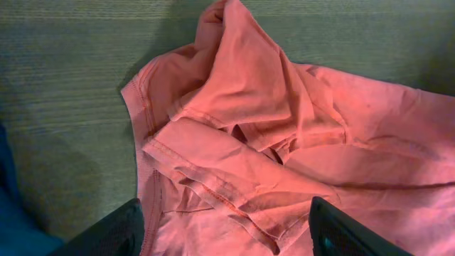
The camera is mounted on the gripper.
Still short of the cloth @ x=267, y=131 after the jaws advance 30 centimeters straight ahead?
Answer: no
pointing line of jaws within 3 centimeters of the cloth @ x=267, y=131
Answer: no
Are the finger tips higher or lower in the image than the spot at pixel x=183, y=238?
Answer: higher
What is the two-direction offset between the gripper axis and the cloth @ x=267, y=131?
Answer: right by 4.1 centimeters, down by 3.5 centimeters
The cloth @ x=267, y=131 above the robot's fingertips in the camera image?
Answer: yes
